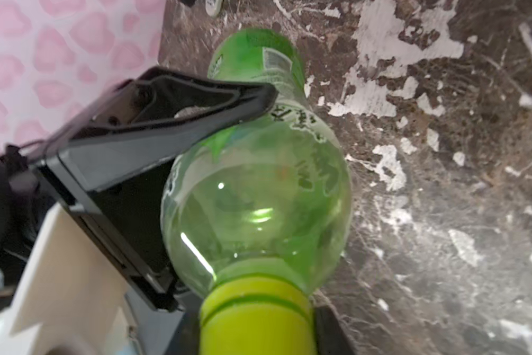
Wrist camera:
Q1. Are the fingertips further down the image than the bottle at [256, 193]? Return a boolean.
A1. True

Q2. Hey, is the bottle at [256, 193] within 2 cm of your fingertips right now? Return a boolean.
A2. False

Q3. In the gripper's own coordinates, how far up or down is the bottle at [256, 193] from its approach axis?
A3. Up by 2.3 cm

